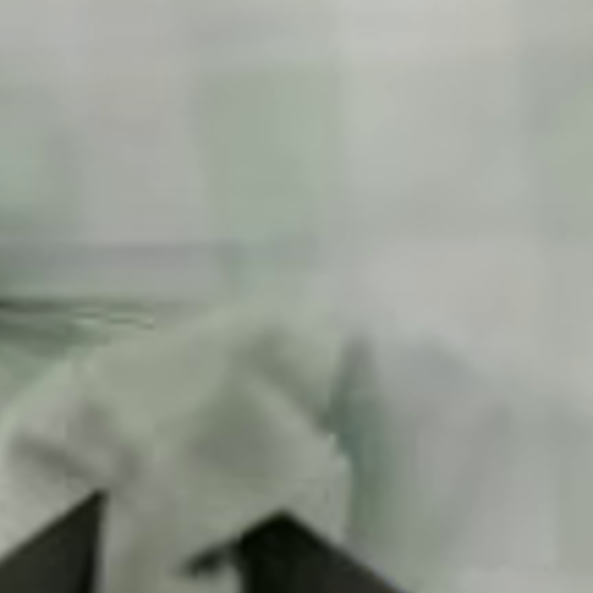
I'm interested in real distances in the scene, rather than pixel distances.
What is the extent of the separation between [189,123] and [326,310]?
0.189 feet

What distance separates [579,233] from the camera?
0.28 meters

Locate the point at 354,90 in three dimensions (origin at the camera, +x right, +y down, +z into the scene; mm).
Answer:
(13, -47, 287)

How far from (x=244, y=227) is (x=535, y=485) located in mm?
92

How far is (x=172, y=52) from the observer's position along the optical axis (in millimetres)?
305

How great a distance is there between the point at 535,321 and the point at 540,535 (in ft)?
0.18

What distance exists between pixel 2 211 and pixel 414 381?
0.13 metres

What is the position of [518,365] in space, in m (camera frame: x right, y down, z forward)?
(0.050, 0.015, 0.292)

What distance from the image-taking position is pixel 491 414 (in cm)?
29.7

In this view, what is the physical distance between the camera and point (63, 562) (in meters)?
0.16

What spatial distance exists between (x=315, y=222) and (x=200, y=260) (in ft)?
0.12

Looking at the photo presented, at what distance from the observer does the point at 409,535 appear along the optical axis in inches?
12.35

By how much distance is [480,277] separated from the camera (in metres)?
0.29

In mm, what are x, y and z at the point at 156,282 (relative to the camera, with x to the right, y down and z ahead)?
(-37, -4, 329)

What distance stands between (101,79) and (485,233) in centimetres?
10.5

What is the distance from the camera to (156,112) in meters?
0.31

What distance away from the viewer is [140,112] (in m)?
0.31

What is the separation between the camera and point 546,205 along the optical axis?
0.28 metres
